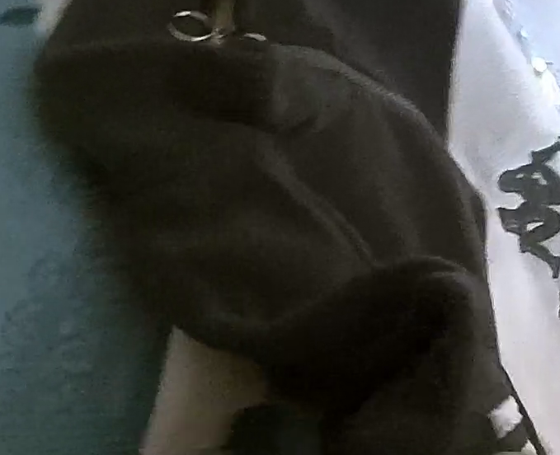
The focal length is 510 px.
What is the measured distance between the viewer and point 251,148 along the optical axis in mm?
144

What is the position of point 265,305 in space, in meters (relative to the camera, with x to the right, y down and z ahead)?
(-0.004, 0.021, 0.134)

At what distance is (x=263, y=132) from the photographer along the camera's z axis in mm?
147

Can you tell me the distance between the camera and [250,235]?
0.14m

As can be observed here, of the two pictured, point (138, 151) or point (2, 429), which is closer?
point (2, 429)

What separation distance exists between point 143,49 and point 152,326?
0.279ft

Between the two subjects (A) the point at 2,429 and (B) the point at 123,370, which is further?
(B) the point at 123,370

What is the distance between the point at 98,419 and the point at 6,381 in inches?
1.15

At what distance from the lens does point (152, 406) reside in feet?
0.48

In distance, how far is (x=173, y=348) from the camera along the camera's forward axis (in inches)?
6.12

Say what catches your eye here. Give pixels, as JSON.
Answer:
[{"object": "metal zip ring", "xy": [195, 28]}]

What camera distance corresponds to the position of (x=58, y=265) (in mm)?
141

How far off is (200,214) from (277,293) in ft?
0.10

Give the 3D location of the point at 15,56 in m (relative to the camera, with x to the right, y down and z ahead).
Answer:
(-0.092, -0.057, 0.150)

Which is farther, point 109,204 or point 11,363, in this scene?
point 109,204

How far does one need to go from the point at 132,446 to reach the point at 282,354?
0.06 metres

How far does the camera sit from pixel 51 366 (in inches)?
5.07

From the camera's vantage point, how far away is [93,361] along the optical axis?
0.455ft
